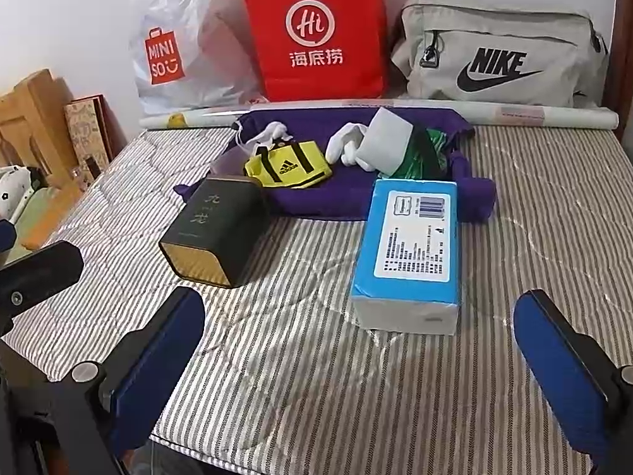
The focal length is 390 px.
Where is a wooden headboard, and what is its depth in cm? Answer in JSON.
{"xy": [27, 132], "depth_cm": 88.9}
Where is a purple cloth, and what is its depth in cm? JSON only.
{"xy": [343, 195], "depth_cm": 45.0}
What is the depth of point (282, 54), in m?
0.662
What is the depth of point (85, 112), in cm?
88.1
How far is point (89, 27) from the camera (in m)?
0.761
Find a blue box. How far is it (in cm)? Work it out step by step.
Pixel: (406, 270)
Endpoints: (359, 253), (458, 258)
Apparent size = sqrt((458 - 359)**2 + (258 - 253)**2) = 99 px
True size ~ 8.8 cm
Distance from the camera = focal length * true size / apparent size = 390 * 8.8 / 99 = 34.7 cm
